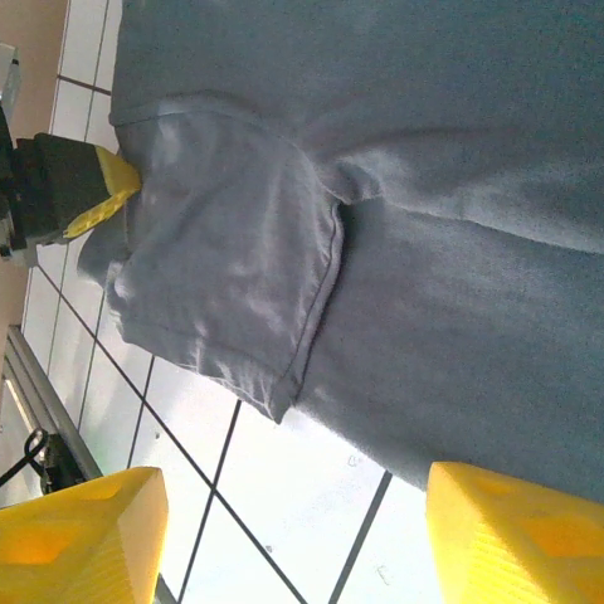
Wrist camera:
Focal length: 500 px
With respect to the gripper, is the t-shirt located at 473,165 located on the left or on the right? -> Right.
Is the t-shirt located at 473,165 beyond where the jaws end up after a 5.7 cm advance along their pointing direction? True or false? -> True.
